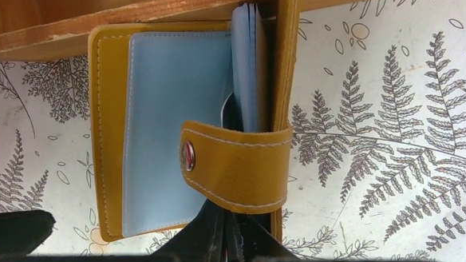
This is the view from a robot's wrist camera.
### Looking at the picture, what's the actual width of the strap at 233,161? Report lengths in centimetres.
Around 2.2 centimetres across.

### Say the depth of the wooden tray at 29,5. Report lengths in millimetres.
168 millimetres from the camera.

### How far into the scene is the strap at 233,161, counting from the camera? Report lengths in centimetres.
Looks like 9.4 centimetres.

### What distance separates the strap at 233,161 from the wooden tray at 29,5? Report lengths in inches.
5.7 inches or so.

